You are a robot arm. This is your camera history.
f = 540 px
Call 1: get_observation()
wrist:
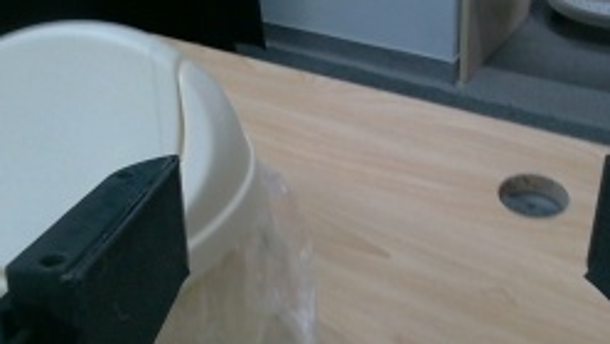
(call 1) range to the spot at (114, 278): 7 centimeters
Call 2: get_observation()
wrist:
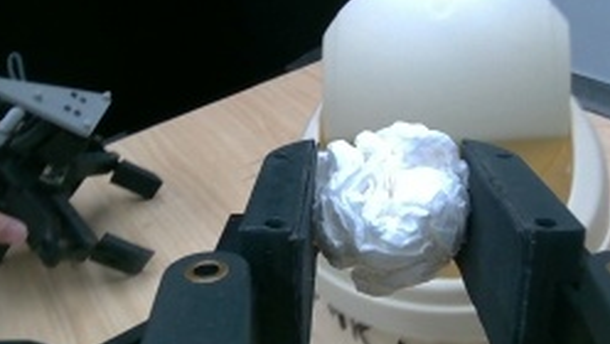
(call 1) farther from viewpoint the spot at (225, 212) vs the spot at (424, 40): the spot at (424, 40)
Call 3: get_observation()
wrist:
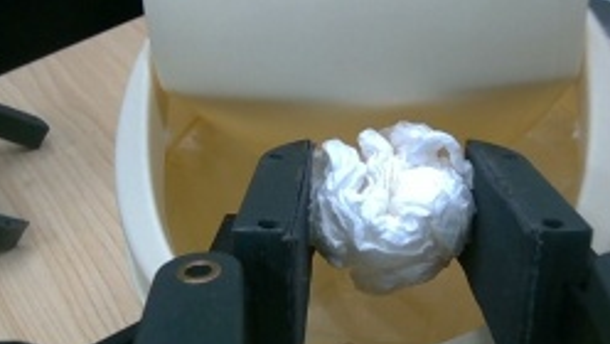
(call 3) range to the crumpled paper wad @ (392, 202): 9 centimeters
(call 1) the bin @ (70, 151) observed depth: 19 centimeters
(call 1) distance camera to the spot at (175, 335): 20 centimeters
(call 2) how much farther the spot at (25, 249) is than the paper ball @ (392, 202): 38 centimeters
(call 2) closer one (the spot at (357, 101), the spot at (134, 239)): the spot at (357, 101)
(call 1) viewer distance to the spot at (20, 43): 19 centimeters
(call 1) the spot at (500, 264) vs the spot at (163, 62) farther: the spot at (500, 264)
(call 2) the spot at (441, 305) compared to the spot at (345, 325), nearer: the spot at (441, 305)
